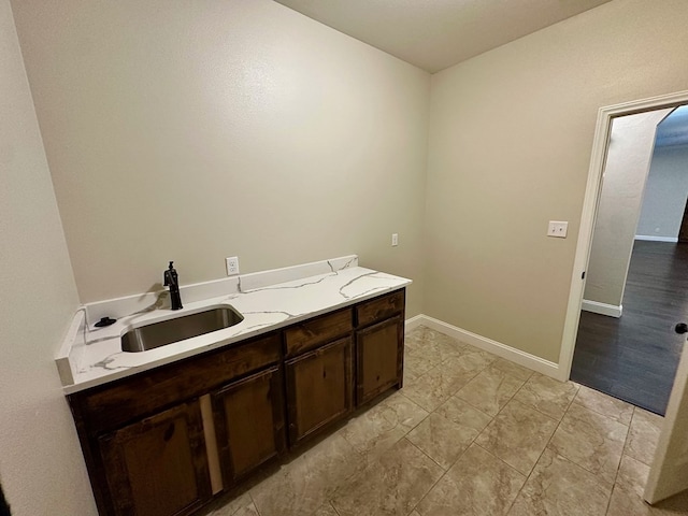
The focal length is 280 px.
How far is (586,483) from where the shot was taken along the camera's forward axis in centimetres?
146

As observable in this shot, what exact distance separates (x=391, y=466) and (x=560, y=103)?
2.69 m

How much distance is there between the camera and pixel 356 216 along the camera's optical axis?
2396 mm

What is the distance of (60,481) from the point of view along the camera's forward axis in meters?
0.78

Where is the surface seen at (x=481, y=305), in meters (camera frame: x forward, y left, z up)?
(2.72, -1.34, -0.47)

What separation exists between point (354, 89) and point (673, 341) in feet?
12.6

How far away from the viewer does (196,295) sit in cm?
167

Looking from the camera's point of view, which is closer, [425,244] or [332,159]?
[332,159]

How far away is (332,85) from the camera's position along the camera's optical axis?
2.06 meters

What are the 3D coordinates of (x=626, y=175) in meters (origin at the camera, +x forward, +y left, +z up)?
(3.19, -3.24, 0.94)

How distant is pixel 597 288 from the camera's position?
11.4 feet

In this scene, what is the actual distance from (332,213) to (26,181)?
1.63 meters

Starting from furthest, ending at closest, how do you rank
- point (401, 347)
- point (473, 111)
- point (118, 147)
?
1. point (473, 111)
2. point (401, 347)
3. point (118, 147)

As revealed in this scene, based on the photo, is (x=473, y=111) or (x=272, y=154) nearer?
(x=272, y=154)

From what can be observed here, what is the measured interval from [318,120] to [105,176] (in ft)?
4.37

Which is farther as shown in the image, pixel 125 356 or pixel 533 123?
pixel 533 123

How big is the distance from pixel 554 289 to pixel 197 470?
2.65 meters

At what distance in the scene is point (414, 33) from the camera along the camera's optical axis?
2.04 metres

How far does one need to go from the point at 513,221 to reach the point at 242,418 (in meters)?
2.46

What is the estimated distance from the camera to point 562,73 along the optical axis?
1.98 metres

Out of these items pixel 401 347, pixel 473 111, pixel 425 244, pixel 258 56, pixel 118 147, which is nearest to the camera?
pixel 118 147

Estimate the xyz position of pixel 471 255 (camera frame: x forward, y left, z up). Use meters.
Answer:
(2.71, -1.24, 0.03)

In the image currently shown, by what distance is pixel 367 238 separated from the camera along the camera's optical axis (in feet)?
8.24
